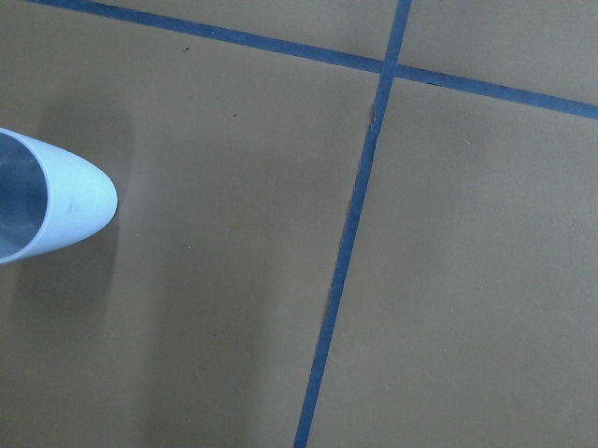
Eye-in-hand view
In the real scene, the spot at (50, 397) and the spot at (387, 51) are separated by 39.0 centimeters, point to point.
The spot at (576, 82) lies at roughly 32.7 centimeters from the camera.
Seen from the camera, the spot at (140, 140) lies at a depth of 34.6 centimeters.
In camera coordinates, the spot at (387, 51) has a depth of 33.3 centimeters.
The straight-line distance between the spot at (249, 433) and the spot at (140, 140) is 25.2 centimeters.
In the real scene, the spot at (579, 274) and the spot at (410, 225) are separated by 13.5 centimeters, point to point.
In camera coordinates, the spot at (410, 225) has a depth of 33.7 centimeters.
